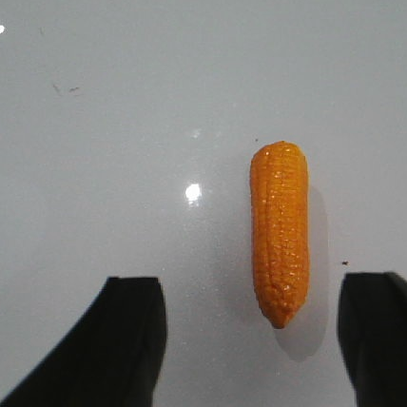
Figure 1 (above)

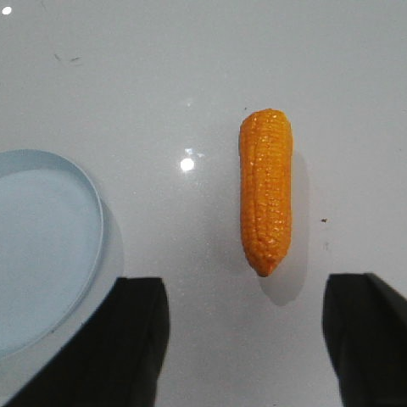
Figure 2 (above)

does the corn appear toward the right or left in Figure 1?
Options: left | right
right
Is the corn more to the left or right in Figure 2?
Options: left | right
right
